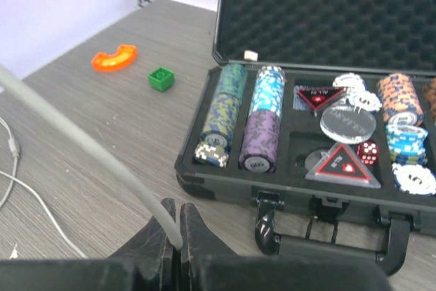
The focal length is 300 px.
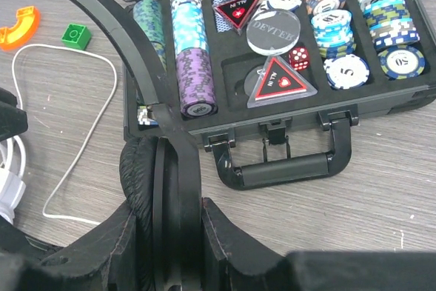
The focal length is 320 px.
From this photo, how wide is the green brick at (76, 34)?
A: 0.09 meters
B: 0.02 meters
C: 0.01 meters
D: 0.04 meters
D
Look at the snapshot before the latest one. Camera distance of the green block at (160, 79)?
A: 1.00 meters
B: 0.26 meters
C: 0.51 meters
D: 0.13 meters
C
